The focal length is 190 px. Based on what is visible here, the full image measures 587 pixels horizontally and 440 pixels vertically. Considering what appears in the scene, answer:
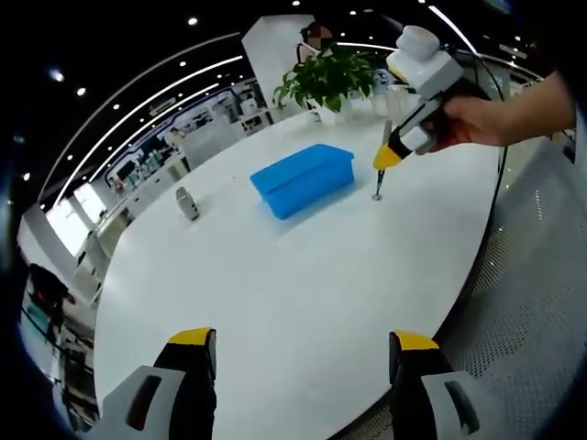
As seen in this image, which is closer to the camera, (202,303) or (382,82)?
(202,303)

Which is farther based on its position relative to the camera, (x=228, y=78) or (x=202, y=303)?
(x=228, y=78)

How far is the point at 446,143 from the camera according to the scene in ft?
0.583

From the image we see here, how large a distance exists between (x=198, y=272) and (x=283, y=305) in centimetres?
17.8

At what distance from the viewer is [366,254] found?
0.731ft

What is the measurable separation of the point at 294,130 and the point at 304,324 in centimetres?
79.1

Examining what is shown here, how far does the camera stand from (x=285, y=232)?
0.293 meters

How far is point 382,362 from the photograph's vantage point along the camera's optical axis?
0.134 meters

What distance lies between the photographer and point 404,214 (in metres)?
0.246

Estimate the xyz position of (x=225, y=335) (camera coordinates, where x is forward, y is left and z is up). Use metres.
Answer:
(0.198, 0.095, -0.118)

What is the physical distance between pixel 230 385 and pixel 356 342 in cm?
14.0

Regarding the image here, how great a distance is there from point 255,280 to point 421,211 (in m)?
0.251

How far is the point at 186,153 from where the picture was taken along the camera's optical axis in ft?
4.056

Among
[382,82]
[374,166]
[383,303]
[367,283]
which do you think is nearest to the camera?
[383,303]

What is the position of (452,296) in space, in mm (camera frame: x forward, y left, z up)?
(149, -152, -61)

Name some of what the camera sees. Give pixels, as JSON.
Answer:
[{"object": "tweezers", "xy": [376, 186]}]

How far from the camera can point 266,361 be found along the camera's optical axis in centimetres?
16.5

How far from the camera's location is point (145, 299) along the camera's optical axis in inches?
11.27
